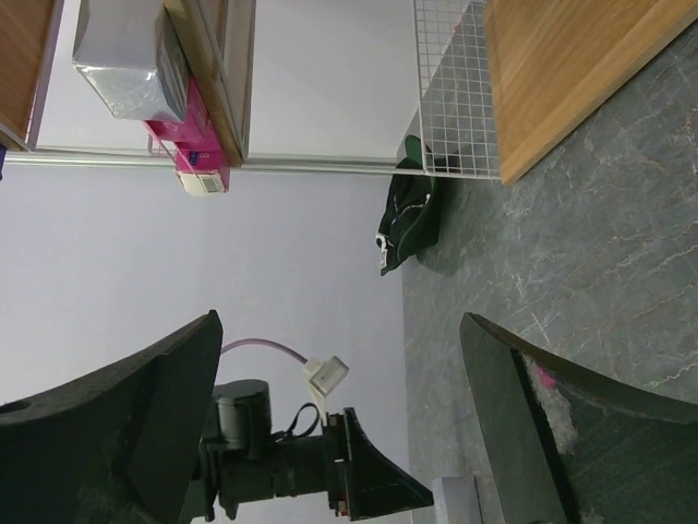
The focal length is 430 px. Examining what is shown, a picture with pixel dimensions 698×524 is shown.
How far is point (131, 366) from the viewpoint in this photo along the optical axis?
0.312 feet

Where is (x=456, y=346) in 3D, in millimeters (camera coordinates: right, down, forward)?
(133, 102, 520)

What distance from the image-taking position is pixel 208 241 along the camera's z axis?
34.08 inches

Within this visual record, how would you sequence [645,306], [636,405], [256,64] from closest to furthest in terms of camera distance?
1. [636,405]
2. [645,306]
3. [256,64]

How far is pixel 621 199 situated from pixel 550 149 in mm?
76

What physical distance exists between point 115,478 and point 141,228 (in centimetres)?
86.9

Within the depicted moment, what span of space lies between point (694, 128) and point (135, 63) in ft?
0.86

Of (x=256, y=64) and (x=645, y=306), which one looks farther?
(x=256, y=64)

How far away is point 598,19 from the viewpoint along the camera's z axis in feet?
0.83

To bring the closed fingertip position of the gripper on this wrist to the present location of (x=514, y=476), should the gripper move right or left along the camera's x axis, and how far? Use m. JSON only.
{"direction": "right", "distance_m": 0.043}

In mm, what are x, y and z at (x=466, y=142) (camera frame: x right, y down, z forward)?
(138, -139, 492)

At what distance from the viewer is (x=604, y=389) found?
0.08 m

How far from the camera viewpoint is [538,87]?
0.32 meters

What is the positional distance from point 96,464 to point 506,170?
35.8 cm

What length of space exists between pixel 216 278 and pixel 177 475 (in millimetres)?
777

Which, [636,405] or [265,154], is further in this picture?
[265,154]

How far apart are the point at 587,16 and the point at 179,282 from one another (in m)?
0.78

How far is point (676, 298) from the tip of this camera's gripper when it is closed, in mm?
180

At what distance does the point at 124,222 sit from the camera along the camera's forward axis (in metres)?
0.86

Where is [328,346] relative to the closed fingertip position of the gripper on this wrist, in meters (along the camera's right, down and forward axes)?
(-0.035, 0.146, 0.702)

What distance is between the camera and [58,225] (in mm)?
841

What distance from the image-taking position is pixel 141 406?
90 mm

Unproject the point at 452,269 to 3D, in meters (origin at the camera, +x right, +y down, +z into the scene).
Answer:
(0.133, 0.008, 0.540)

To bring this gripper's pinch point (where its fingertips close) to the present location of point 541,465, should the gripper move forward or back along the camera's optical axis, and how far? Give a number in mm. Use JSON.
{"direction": "back", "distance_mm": 61}

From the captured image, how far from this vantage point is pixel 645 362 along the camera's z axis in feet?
0.76

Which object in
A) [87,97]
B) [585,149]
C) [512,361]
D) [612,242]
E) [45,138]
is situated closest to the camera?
[512,361]

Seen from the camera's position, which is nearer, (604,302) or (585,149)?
(604,302)
